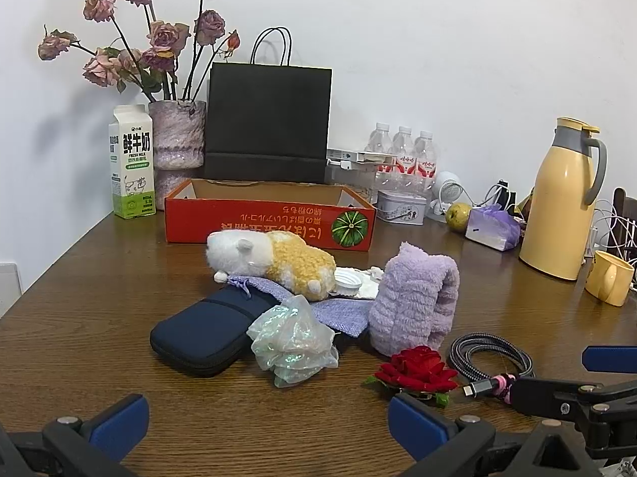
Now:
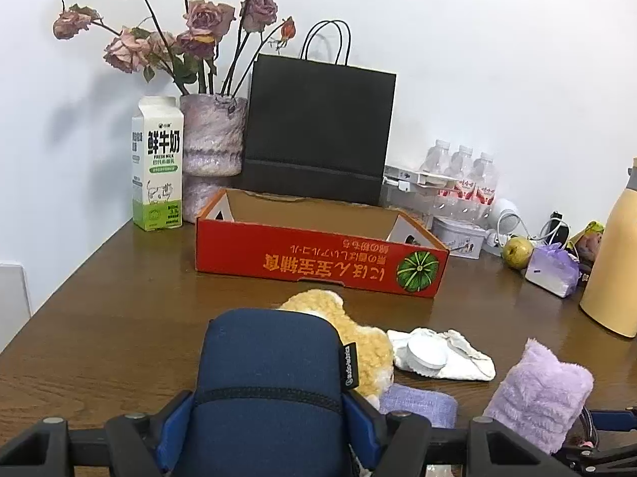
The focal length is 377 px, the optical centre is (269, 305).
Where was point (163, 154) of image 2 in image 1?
[137, 153]
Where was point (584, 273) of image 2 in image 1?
[523, 229]
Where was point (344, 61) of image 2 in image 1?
[287, 62]
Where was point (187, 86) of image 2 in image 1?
[153, 95]
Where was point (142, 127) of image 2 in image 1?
[118, 131]
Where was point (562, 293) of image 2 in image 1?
[500, 246]
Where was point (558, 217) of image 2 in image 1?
[504, 185]
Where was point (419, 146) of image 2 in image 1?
[362, 131]
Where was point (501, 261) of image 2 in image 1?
[446, 227]
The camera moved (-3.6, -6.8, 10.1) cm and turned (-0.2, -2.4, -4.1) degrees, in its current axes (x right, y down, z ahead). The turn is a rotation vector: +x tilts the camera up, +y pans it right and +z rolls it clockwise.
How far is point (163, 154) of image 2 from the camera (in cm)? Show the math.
Same point in image 1: (137, 153)
Lens distortion: too large to triangulate
Depth ≈ 57.6 cm
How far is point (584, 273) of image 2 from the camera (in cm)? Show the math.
Same point in image 1: (523, 229)
Lens distortion: too large to triangulate
Depth ≈ 64.4 cm
